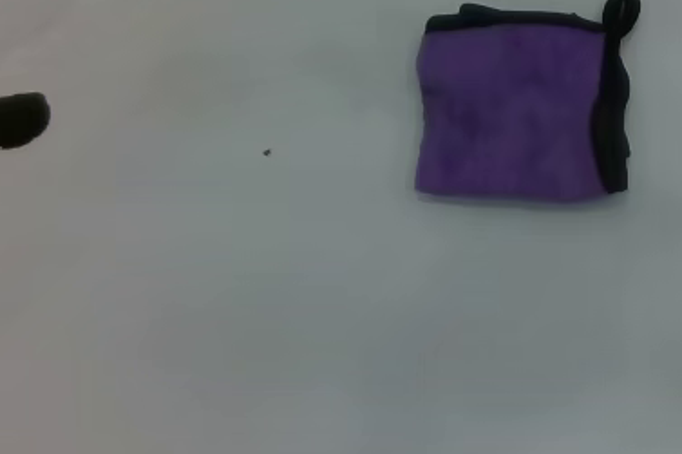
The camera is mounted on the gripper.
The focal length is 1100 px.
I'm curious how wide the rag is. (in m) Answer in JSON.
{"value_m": 0.112}
